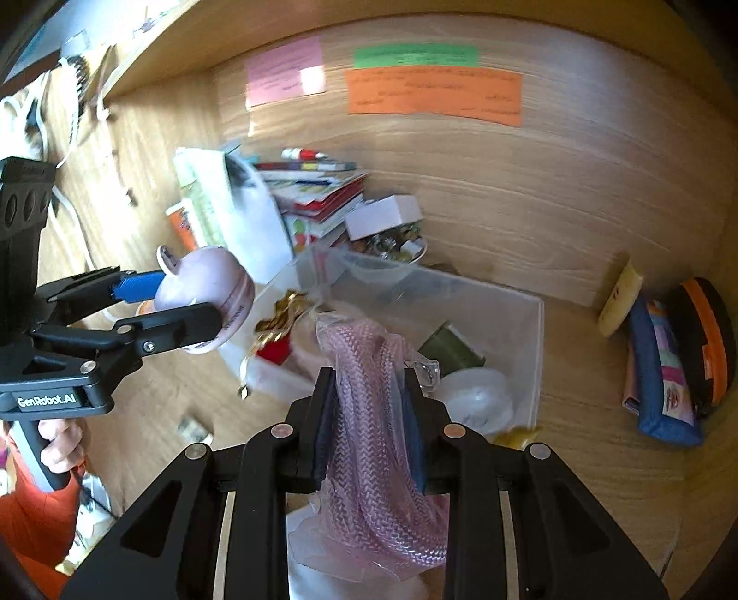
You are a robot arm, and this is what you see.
Prompt: how far apart the bin seen at (531, 333) and pixel (546, 245)
Tell me briefly.
Response: About 5.6in.

